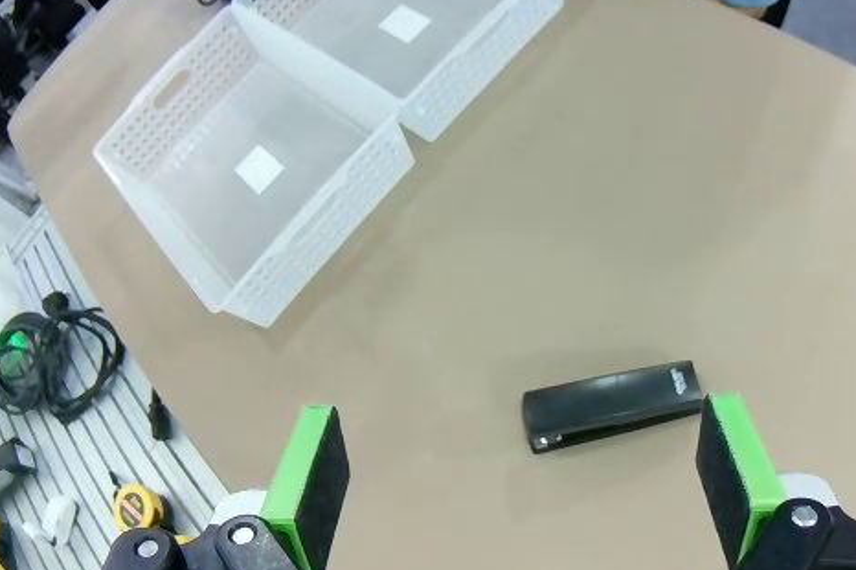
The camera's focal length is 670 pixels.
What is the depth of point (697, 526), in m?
0.391
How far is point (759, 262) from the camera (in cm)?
46.1
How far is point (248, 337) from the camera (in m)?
0.535
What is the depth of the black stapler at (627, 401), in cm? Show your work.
True size: about 11.3 cm
Edge pixels: (524, 424), (698, 386)
Apparent size = sqrt((698 - 524)^2 + (424 - 386)^2) = 178 px
Depth = focal length * true size / apparent size = 670 * 11.3 / 178 = 42.5 cm
